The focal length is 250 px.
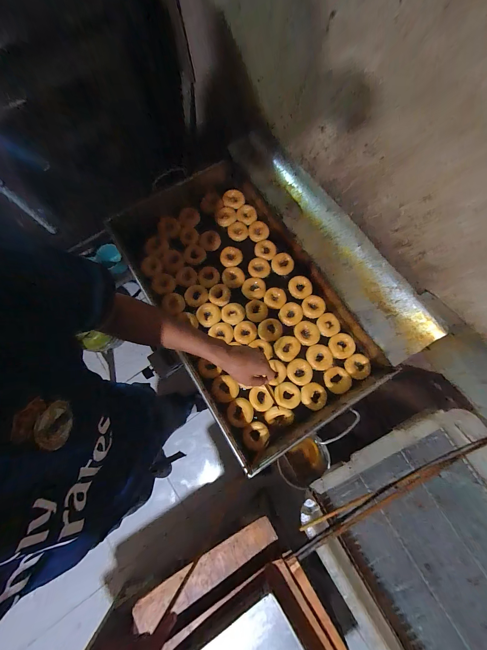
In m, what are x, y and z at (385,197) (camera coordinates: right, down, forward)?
(0.315, -0.280, 0.555)

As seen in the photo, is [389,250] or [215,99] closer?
[389,250]

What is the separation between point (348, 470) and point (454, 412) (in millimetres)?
281

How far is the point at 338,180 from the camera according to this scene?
62.6cm

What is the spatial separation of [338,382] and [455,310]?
331mm

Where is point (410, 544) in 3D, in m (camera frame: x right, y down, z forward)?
(0.428, 0.562, 0.644)

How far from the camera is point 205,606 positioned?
0.596 meters

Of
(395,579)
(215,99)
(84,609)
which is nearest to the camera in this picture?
(395,579)

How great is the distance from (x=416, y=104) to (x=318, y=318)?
1.666 feet

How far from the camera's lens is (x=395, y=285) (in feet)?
2.149

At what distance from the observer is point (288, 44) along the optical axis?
1.953ft

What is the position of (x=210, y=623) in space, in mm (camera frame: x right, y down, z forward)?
(-75, 667, 562)

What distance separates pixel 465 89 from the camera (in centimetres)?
34.8

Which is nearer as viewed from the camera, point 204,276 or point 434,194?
point 434,194

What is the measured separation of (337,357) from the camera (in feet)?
2.479

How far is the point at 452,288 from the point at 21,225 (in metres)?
1.184

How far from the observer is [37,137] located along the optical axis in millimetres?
694

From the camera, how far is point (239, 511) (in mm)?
1280

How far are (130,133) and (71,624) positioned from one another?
6.889 feet

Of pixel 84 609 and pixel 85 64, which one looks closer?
pixel 85 64

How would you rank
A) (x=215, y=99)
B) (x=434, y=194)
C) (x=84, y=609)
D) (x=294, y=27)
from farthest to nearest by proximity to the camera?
1. (x=84, y=609)
2. (x=215, y=99)
3. (x=294, y=27)
4. (x=434, y=194)

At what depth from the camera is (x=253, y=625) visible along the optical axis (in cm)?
58.2

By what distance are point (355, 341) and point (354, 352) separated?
3.4cm
